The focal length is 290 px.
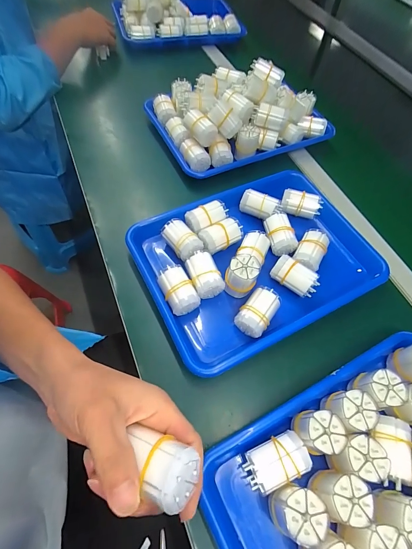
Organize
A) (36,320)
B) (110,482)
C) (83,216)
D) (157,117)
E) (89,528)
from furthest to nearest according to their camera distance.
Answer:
(83,216) > (157,117) > (89,528) > (36,320) > (110,482)

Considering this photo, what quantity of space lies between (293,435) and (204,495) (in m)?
0.106

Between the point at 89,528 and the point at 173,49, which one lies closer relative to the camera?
the point at 89,528

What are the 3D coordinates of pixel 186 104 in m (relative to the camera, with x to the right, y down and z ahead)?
(-0.035, -0.300, 0.511)

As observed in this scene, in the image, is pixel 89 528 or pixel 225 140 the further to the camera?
pixel 225 140

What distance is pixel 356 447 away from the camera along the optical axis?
0.279 meters

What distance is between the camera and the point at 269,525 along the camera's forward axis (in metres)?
0.292

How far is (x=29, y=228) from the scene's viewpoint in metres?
1.054

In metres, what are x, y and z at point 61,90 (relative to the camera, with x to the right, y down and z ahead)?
(-0.319, -0.405, 0.639)

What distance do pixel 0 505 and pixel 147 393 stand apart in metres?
0.208

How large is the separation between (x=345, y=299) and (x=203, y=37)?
77.5 cm

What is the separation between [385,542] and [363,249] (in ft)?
1.145

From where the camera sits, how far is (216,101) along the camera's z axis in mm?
496

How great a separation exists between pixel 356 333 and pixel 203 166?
366 mm

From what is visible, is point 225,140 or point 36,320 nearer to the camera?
point 36,320

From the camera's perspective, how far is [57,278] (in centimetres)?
126.8

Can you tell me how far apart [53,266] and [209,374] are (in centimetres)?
111.4

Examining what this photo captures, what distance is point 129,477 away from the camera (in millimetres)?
180

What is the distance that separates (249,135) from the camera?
0.511 meters

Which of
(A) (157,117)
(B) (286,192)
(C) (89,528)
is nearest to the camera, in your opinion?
(C) (89,528)

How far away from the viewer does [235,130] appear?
0.504 m

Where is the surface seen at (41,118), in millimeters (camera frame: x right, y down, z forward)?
(-435, -412, 766)

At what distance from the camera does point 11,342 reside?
0.923 ft
